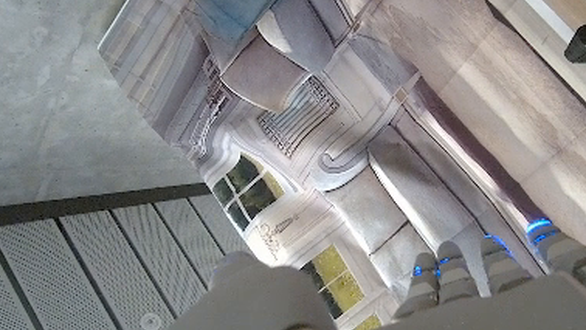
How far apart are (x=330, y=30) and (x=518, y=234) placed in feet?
1.956

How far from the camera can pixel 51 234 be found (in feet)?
5.010

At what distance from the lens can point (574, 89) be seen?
1.732 feet

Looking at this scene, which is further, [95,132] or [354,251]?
[95,132]

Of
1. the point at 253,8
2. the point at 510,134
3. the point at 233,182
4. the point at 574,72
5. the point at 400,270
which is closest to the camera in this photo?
the point at 574,72

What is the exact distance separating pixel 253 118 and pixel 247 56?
0.140 metres

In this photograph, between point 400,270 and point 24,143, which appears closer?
point 400,270

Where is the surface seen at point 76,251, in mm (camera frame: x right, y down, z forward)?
(-824, 327, 1531)

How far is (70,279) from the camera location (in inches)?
56.74

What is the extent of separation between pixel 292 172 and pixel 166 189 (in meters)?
1.268

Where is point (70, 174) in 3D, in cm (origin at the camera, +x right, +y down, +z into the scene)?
(-85.2, 5.0, 158.7)

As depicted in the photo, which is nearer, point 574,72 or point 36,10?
point 574,72

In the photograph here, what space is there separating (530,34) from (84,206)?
68.92 inches

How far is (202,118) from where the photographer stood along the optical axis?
106.1 centimetres

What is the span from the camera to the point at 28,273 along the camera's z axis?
1.386 m

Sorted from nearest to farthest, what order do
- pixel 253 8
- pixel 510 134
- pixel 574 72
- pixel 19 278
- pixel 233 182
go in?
pixel 574 72
pixel 510 134
pixel 253 8
pixel 233 182
pixel 19 278

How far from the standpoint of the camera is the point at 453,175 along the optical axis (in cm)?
70.4

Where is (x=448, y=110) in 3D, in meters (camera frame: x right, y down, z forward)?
(0.325, -0.105, 0.683)

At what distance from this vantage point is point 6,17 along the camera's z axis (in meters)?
1.084

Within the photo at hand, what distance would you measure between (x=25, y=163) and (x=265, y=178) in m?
0.925

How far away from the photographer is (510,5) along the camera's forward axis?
586 millimetres

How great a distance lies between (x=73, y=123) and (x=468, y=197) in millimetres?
1350

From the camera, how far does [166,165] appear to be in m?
1.901
